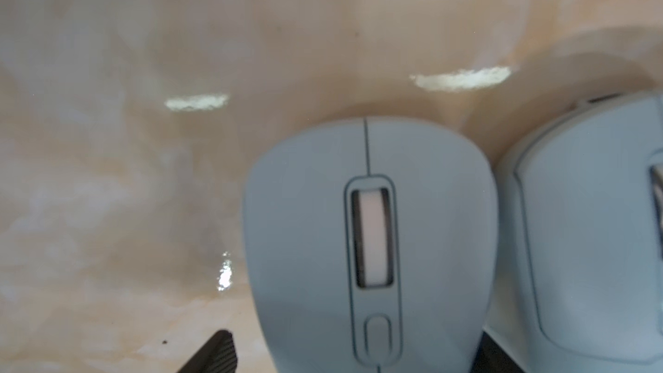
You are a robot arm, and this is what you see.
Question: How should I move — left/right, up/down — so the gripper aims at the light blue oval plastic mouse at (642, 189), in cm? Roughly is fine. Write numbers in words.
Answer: Right: six centimetres / up: six centimetres.

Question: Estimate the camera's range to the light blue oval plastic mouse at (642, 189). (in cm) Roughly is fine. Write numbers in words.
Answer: Six centimetres.

